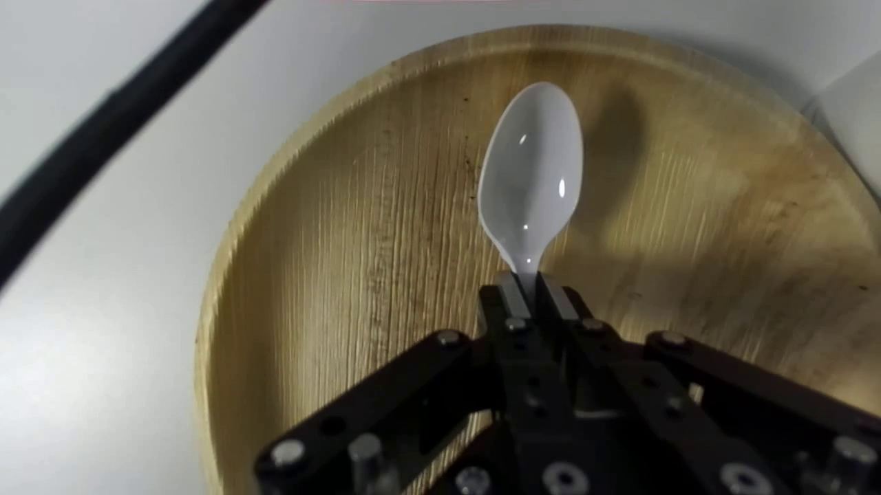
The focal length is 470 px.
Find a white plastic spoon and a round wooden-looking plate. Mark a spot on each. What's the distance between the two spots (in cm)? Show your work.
White plastic spoon: at (533, 165), depth ~ 16.8 cm
Round wooden-looking plate: at (330, 241), depth ~ 19.6 cm
Gap across the image ~ 8.3 cm
Depth gap = 19.6 - 16.8 = 2.8 cm
Distance = sqrt(gap across the image**2 + depth gap**2) = sqrt(8.3**2 + 2.8**2) = 8.8 cm
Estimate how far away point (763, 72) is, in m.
0.182
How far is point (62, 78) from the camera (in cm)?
21.3
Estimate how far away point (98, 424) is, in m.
0.209
